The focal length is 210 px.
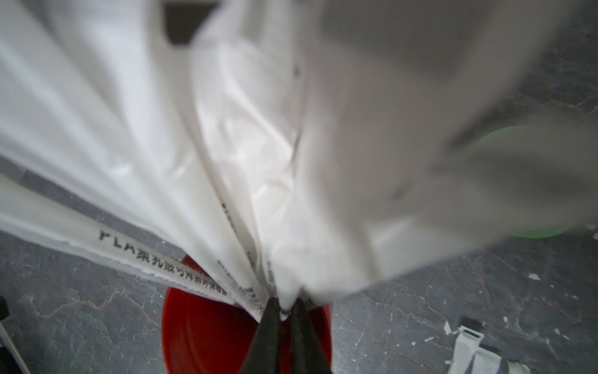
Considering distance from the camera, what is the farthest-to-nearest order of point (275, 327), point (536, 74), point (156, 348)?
point (156, 348)
point (536, 74)
point (275, 327)

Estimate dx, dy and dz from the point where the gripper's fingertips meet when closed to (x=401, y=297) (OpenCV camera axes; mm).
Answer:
(99, 40, 89)

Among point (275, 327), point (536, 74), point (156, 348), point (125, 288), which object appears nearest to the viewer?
point (275, 327)

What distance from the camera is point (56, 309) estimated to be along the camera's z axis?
288 millimetres

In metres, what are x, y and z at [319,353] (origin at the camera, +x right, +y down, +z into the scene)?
(0.009, 0.046, 0.062)

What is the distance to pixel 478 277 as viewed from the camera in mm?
172

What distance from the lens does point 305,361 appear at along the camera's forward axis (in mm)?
60

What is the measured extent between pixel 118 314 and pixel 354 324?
0.922 ft

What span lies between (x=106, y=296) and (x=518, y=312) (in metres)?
0.428

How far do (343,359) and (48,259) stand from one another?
41.7 cm

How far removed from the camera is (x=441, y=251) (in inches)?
7.09

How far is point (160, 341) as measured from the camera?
0.792ft

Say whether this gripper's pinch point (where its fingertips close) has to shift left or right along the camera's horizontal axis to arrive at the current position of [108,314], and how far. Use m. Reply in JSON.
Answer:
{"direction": "left", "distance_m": 0.227}

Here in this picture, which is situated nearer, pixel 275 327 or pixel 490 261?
pixel 275 327

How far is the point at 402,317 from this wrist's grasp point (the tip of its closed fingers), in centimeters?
14.3

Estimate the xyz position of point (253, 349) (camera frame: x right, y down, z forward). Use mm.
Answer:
(-10, 45, 62)

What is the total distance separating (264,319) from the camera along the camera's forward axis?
0.074 m

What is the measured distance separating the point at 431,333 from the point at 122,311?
0.337 m

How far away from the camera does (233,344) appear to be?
146mm

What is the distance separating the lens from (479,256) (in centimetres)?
17.3

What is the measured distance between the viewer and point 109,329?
0.856 ft

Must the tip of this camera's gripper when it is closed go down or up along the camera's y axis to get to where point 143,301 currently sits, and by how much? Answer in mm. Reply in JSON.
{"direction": "down", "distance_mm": 78}

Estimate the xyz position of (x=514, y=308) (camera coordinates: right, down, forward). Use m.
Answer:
(0.178, 0.088, 0.164)

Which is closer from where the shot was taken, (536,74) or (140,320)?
(536,74)

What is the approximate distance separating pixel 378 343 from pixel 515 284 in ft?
0.386

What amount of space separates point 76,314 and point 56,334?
0.140ft
